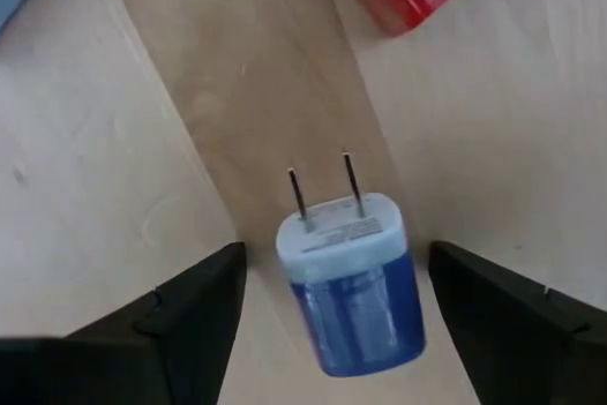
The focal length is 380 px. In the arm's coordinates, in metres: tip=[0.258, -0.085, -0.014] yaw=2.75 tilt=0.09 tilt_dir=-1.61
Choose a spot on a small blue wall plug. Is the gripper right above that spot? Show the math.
Small blue wall plug: at (352, 283)
Spot straight below the gripper: (344, 259)
Offset right in the image ≈ 0.000 m
Offset up in the image ≈ 0.006 m (as if seen from straight overhead; perspective puts the point's pixel below the landing spot)
Image right, in the arm's axes = (cos(yaw), sin(yaw)) = (cos(2.75), sin(2.75)) = (-0.924, 0.382)
Image up, in the arm's axes = (-sin(yaw), cos(yaw)) = (-0.382, -0.924)
Move = offset right × image right + offset up × image up = 0.000 × (-0.924, 0.382) + 0.006 × (-0.382, -0.924) = (-0.002, -0.006) m
New position = tip + move = (0.258, -0.085) + (-0.002, -0.006) = (0.256, -0.091) m
Length of the move = √((-0.002)² + (-0.006)²) = 0.006 m
Lined up (within 0.02 m)? 0.006 < 0.02, so yes
